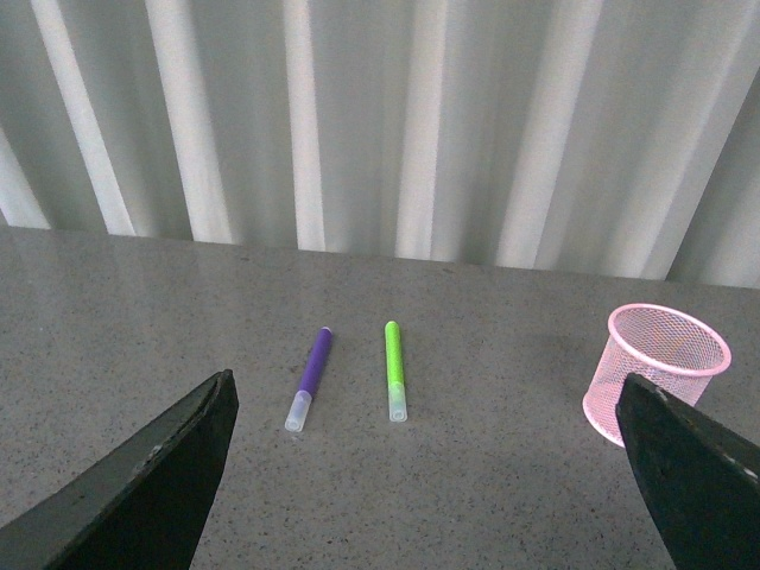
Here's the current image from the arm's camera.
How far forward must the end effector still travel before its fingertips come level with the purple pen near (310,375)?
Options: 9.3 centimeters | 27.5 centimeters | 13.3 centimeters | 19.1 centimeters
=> 27.5 centimeters
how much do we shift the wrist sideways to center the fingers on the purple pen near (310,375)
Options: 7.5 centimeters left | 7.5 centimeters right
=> 7.5 centimeters left
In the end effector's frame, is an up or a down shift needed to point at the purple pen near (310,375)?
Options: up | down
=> down
